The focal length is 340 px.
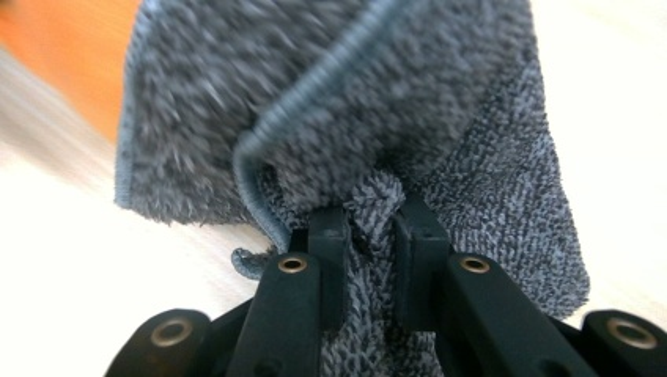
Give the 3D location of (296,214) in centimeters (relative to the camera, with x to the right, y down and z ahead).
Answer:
(-0.9, 0.7, 8.9)

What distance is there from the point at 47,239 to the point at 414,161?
14.9 centimetres

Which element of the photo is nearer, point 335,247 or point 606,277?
point 335,247

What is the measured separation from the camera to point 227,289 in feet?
0.451

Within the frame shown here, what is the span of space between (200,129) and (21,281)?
4.81 inches

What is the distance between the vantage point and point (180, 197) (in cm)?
9.1

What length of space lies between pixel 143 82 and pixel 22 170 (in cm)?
12.2

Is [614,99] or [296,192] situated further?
[614,99]

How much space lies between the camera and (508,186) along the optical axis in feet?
0.336

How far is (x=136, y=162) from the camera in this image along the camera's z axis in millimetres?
82

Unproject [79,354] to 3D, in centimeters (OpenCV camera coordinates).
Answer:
(-9.6, 6.3, 12.9)

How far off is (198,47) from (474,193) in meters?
0.083

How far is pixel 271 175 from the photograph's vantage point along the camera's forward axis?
8.6 cm

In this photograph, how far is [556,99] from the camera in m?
0.167

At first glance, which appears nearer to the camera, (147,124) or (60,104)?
(147,124)

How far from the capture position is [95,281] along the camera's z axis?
136 mm

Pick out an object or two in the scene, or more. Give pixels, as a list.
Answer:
- orange plush (63, 54)

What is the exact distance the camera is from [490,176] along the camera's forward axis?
0.325ft
